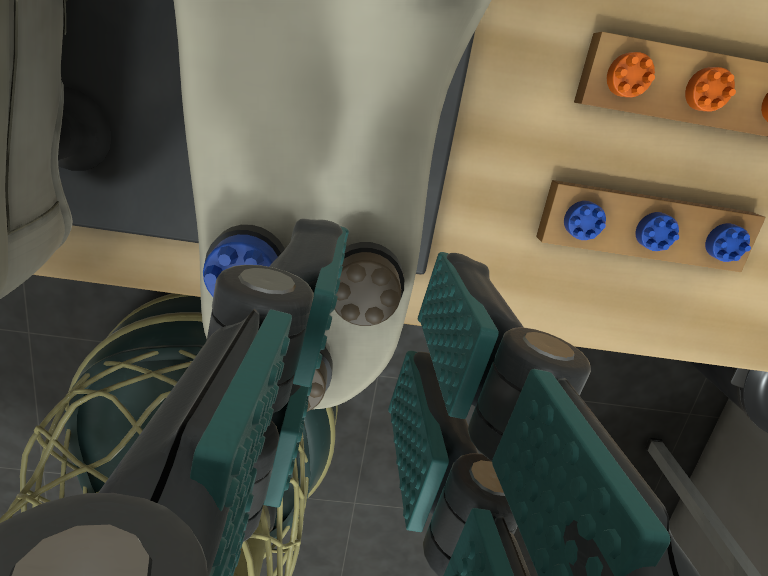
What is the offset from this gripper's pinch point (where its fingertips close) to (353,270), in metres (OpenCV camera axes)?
(-0.006, -0.022, 0.028)

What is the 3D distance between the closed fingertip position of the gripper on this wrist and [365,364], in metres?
0.06

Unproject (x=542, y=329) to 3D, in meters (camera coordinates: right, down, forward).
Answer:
(0.106, 0.028, 0.352)

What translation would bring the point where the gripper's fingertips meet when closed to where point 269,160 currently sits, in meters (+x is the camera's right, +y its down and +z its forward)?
(-0.031, -0.055, 0.030)

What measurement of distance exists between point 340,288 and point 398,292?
0.058ft

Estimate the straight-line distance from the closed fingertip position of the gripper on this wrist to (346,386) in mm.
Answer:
65

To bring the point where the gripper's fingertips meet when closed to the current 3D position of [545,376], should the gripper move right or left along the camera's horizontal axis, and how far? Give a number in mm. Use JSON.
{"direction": "right", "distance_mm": 29}

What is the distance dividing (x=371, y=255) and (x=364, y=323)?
0.070 feet

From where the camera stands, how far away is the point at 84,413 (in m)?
1.02

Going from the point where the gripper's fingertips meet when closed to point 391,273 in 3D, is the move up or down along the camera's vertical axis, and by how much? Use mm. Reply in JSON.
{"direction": "up", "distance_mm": 21}

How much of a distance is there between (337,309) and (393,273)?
21 millimetres

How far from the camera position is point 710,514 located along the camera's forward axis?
3.731 ft

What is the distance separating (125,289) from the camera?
1156 millimetres

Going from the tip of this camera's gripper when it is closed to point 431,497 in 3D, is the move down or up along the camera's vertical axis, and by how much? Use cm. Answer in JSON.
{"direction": "down", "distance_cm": 2.7}

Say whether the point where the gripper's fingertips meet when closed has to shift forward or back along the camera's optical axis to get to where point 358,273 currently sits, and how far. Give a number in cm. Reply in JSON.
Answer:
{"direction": "forward", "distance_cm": 2.9}

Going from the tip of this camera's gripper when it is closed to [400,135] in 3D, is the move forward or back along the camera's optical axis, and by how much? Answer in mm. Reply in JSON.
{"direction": "forward", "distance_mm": 28}

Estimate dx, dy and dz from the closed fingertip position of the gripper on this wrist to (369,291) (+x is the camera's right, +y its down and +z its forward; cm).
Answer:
(-0.1, -1.5, 3.2)

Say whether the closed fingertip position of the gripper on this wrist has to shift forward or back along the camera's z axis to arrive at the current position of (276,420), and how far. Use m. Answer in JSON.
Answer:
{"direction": "back", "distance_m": 0.018}

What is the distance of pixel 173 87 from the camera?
277mm

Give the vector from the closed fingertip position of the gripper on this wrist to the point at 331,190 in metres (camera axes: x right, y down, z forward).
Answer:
(-0.013, -0.047, 0.034)
